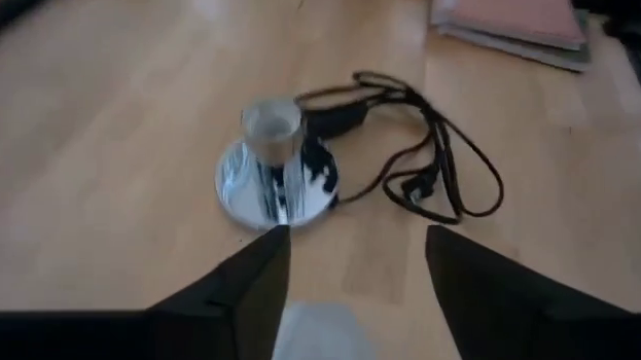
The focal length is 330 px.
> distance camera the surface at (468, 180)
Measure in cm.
~29.1 cm.
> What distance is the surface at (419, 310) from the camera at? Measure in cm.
~22.7 cm.
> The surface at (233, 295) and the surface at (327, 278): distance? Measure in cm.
~18.1 cm.
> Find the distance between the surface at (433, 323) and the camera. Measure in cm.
~22.2 cm.
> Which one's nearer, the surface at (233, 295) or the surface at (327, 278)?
The surface at (233, 295).
